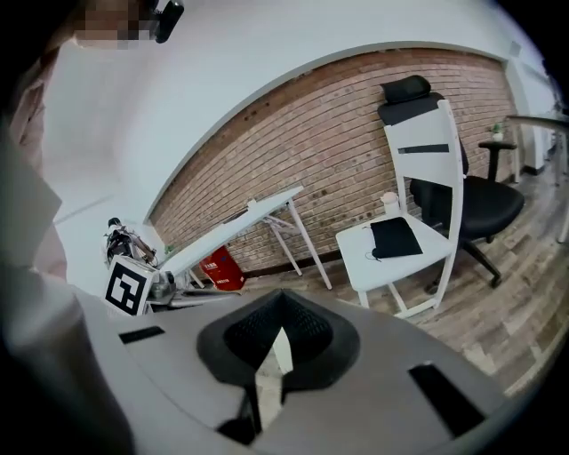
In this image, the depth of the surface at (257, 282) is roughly 54.1 in.
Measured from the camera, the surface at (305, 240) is 30.0 in away.
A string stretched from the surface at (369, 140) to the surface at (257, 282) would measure 62.9 in.
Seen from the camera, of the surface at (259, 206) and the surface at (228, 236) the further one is the surface at (259, 206).
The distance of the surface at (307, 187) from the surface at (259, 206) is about 17.4 in.
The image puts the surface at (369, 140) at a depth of 28.0 in.
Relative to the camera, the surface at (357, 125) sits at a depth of 27.2 in.
